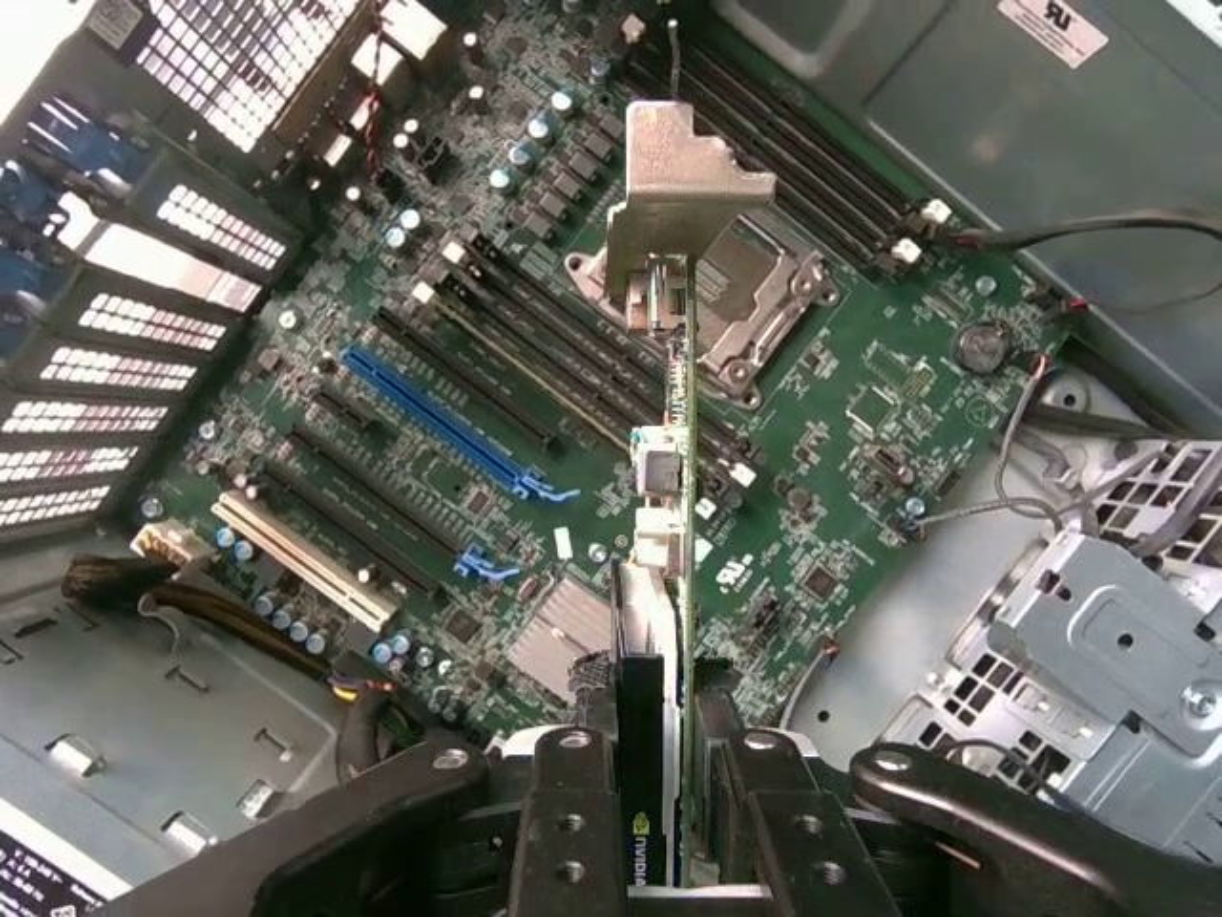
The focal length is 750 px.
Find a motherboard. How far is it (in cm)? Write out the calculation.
Location: (405, 478)
Edge pixels: (332, 214), (877, 584)
Apparent size = √((877 − 332)² + (584 − 214)²) = 659 px
Real size ≈ 28.5 cm
Distance from the camera = focal length × real size / apparent size = 750 × 28.5 / 659 = 32.4 cm
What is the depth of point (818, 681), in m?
0.35
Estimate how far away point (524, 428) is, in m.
0.32
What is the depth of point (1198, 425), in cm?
33.9
